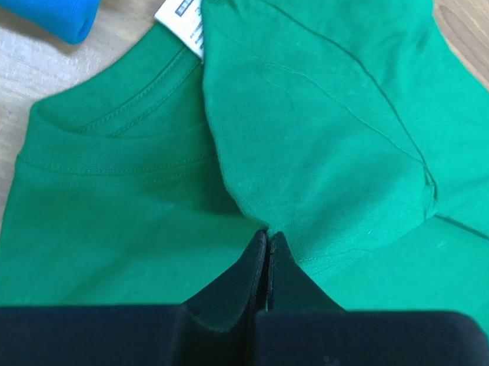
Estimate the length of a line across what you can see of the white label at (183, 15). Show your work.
Physical span ≈ 2.2 cm
Endpoints: (155, 14), (200, 17)
Span in the image = √((200 − 155)² + (17 − 14)²) = 45 px
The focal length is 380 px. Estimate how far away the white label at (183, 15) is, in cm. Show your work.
Distance = focal length × physical span / span in the image = 380 × 2.2 / 45 = 18.6 cm
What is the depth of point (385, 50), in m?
0.258
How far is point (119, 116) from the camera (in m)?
0.179
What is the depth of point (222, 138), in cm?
20.5
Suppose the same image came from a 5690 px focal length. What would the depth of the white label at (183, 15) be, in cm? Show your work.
Distance = focal length × physical span / span in the image = 5690 × 2.2 / 45 = 278.2 cm
